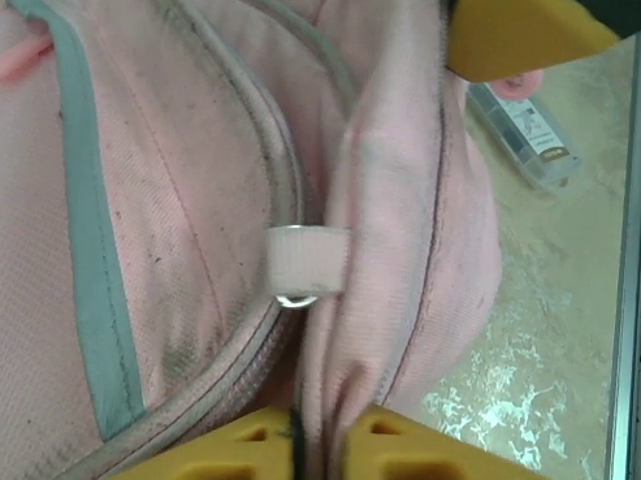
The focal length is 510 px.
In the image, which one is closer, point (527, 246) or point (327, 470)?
point (327, 470)

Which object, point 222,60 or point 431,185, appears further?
point 222,60

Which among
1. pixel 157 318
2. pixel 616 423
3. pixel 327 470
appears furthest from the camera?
pixel 616 423

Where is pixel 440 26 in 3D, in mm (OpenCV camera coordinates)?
(24, -42, 102)

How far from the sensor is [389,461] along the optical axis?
2.74 inches

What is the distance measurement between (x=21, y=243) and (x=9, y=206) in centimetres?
1.3

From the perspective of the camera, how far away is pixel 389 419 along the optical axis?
3.25 inches

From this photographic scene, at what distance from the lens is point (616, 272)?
1.081 ft

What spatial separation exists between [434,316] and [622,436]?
0.813 ft

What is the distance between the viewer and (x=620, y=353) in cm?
30.0

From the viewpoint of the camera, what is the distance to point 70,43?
14.3cm

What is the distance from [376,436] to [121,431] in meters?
0.049

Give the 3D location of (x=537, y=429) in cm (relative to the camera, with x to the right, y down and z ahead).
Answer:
(11.4, 10.0, 26.8)

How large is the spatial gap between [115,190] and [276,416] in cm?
6.8

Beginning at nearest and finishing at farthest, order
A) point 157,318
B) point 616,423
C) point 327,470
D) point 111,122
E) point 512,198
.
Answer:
point 327,470 → point 157,318 → point 111,122 → point 616,423 → point 512,198

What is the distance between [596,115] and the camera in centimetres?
40.2

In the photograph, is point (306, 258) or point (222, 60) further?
point (222, 60)

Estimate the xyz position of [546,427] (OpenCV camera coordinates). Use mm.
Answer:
(120, 99, 269)

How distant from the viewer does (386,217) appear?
8.6 cm

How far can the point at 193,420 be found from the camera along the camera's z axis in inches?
3.47

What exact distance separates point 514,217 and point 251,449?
0.978 feet

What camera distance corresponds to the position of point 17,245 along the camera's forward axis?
0.117 meters
